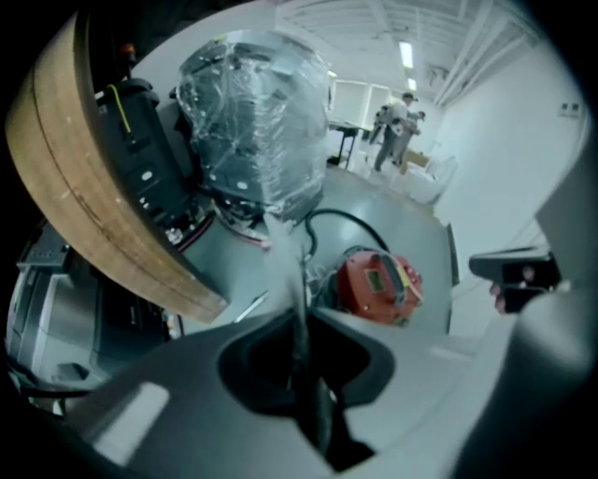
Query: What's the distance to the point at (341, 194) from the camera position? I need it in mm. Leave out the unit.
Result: 1331
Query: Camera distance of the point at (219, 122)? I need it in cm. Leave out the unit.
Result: 40.2
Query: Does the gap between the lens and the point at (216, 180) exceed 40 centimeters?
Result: yep
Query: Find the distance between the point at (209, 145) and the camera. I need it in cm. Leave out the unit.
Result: 49.7
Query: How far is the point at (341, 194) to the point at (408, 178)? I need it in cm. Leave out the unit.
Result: 161.3
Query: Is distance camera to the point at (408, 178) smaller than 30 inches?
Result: nope
